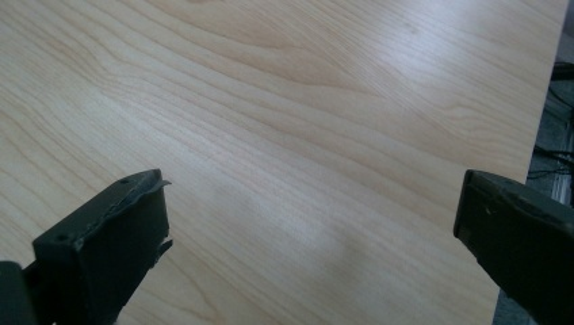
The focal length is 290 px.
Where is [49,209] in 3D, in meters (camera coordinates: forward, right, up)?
(0.115, -0.093, -0.018)

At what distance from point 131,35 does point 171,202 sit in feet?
0.303

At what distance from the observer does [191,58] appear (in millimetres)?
152

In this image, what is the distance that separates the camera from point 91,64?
0.464ft

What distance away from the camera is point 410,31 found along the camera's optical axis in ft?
0.613

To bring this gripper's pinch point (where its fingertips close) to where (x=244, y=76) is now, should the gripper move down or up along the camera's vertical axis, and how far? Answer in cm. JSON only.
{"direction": "up", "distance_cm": 5.3}

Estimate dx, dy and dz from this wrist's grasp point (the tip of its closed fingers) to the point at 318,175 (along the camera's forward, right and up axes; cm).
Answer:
(2.7, 0.7, 0.2)

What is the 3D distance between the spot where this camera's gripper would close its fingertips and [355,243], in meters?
0.039

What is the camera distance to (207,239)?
12.1 cm

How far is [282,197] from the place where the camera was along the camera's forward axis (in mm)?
133

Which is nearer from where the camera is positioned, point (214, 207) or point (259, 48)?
point (214, 207)

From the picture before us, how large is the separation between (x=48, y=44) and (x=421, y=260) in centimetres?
20.5

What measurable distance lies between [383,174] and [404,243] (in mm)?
34

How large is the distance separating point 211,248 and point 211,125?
0.057m

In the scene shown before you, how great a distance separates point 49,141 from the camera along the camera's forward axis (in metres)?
0.125

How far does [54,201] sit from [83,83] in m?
0.057

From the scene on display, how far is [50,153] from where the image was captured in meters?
0.123

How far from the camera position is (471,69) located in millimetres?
183

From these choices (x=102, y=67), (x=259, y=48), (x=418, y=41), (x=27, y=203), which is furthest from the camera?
(x=418, y=41)

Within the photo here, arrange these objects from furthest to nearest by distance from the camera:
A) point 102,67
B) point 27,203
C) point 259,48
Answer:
point 259,48
point 102,67
point 27,203

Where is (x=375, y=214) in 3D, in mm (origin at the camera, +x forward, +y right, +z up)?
(137, 42, -24)

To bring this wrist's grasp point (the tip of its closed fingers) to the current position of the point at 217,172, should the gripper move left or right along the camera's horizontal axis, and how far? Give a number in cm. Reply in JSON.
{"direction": "left", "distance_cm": 4.0}

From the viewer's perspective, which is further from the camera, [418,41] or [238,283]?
[418,41]

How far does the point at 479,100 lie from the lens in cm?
17.4

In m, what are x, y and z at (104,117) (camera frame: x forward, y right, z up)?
(0.133, -0.082, 0.021)
